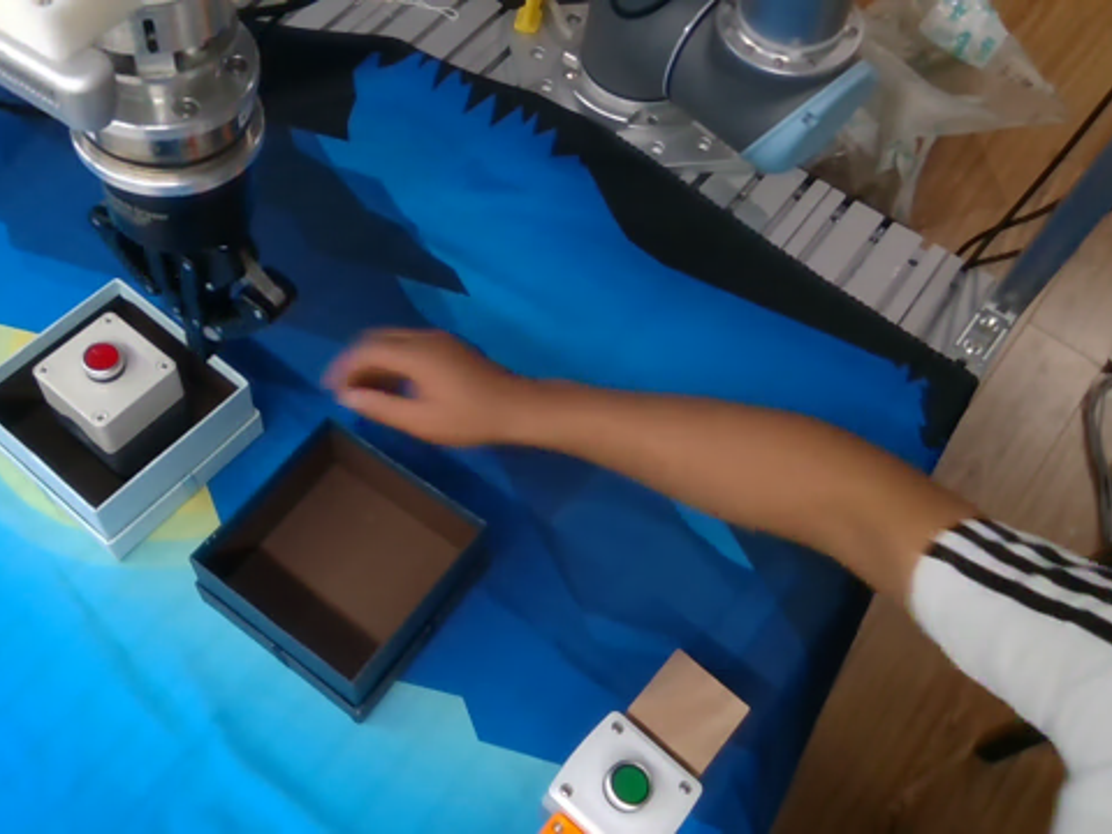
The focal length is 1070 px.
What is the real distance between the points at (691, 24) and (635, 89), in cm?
9.5
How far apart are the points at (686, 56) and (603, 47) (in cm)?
9.3
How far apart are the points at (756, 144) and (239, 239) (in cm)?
52.1
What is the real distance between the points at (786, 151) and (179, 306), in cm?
52.8
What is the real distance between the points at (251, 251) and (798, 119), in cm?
50.8
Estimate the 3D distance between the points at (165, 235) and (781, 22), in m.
0.52
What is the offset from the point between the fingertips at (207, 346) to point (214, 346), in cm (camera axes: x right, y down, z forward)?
0.8, 0.1, -2.2
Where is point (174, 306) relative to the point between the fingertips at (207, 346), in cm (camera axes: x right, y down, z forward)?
-1.0, -2.0, -4.2
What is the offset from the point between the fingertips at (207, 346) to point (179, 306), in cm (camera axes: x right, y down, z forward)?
-0.7, -1.9, -4.5
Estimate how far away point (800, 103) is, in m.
0.85
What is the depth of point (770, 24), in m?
0.80
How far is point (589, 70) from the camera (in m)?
1.00
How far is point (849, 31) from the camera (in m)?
0.80
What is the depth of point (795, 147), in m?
0.86
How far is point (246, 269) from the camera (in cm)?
55.2
